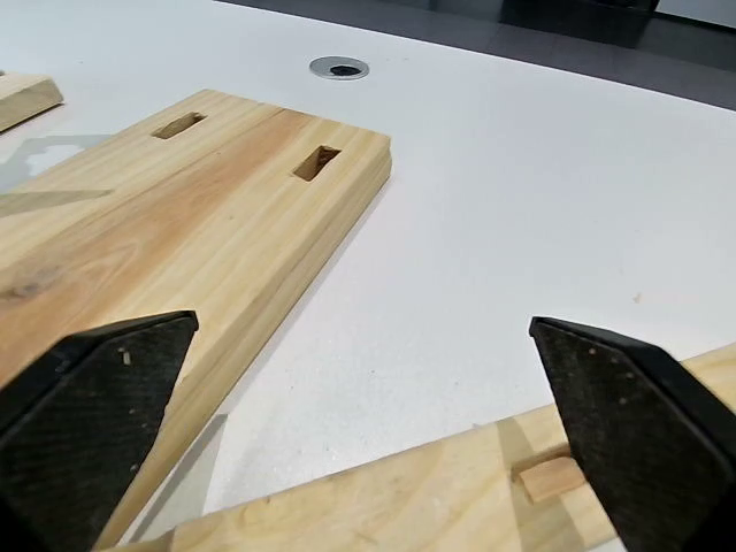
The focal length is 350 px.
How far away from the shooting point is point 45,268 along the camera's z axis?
5.27 inches

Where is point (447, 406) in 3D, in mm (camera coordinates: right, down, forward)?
(32, 42, 136)

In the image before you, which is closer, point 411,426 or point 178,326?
point 178,326

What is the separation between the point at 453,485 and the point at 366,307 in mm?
83

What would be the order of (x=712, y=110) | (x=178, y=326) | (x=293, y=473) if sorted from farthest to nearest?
1. (x=712, y=110)
2. (x=293, y=473)
3. (x=178, y=326)

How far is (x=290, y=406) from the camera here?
13.2cm

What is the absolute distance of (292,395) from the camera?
13.5 cm

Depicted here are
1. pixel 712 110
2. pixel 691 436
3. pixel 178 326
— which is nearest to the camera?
pixel 691 436

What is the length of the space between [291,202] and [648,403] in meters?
0.153

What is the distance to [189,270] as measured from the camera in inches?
5.43

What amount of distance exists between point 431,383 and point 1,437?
0.123m

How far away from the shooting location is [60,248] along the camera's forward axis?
14.0 centimetres

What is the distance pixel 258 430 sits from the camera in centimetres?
12.6

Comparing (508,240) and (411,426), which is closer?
(411,426)

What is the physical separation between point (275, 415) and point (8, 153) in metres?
0.269

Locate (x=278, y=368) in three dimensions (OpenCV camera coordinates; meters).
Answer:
(-0.036, 0.029, 0.142)

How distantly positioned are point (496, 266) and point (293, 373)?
0.117 metres

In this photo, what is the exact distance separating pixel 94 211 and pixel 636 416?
0.203 m

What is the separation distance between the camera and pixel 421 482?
0.104 meters

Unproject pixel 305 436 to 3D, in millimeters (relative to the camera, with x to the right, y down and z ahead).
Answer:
(-22, 50, 126)

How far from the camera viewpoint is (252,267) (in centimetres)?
14.1

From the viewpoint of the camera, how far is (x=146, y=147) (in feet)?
0.627

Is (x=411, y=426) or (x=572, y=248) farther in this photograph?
(x=572, y=248)
